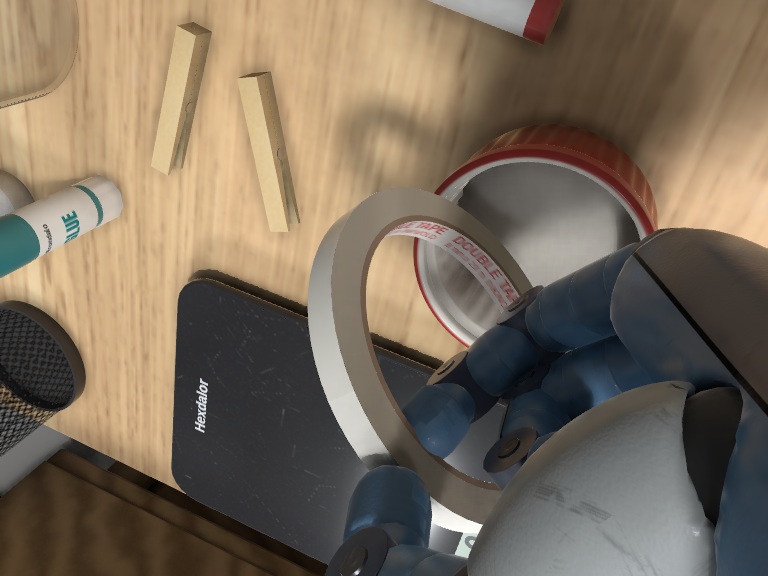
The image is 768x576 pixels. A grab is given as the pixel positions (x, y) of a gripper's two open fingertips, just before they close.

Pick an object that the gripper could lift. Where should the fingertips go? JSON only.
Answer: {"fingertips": [[244, 153], [306, 151]]}

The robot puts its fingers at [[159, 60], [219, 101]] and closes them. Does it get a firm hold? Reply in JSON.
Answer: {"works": true}

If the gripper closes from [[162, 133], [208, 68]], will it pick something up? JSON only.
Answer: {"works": false, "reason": "too_narrow"}

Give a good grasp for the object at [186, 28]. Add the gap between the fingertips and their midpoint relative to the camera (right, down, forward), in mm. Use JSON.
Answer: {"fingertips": [[155, 84], [215, 117]], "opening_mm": 34, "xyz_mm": [-95, -89, 326]}

